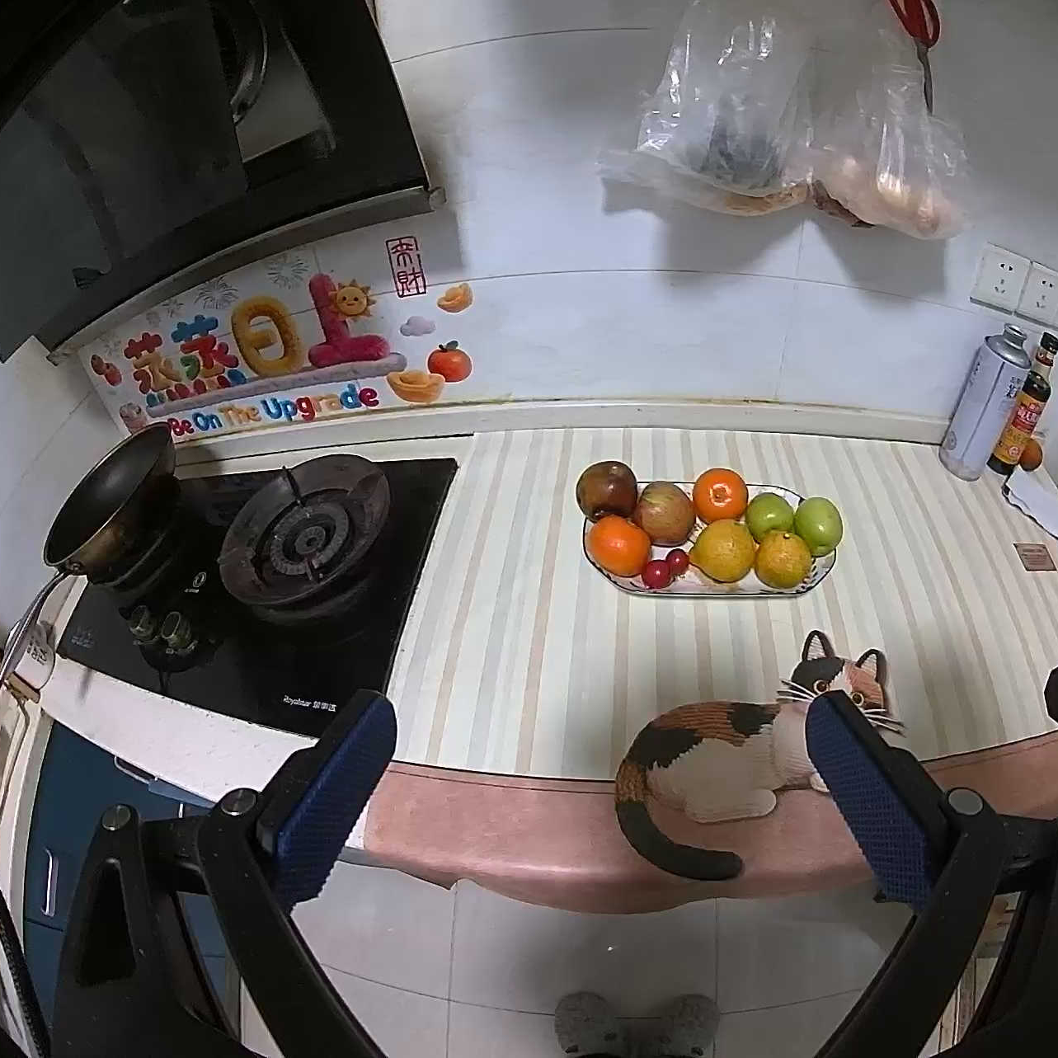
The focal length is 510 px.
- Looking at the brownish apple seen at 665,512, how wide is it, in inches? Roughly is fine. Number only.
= 3
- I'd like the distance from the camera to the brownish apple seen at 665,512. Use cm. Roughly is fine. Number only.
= 52
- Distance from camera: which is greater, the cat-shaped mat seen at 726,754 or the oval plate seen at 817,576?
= oval plate
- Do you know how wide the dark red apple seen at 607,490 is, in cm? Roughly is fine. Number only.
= 6
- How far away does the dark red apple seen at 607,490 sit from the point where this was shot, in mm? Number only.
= 519
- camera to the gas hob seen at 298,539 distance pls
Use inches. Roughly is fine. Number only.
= 23
